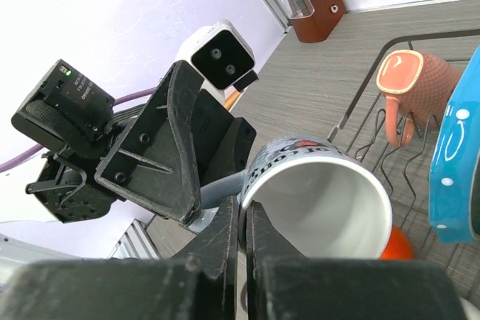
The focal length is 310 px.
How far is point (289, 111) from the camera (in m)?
0.665
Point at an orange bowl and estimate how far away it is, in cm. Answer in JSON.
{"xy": [398, 248], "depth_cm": 33.3}
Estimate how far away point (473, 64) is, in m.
0.224
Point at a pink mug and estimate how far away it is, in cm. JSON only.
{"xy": [417, 77], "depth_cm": 32.8}
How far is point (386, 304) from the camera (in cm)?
3.1
